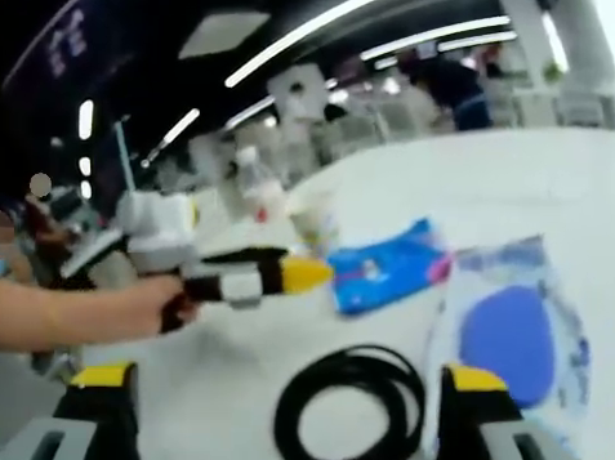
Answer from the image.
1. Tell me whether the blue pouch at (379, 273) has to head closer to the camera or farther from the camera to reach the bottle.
farther
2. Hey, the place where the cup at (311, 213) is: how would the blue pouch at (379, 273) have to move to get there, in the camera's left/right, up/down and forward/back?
left by 6.5 centimeters, up by 6.9 centimeters, forward by 6.1 centimeters
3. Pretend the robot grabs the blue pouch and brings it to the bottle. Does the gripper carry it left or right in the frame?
left
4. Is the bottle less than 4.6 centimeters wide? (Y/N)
N
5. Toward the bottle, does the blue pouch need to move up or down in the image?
up
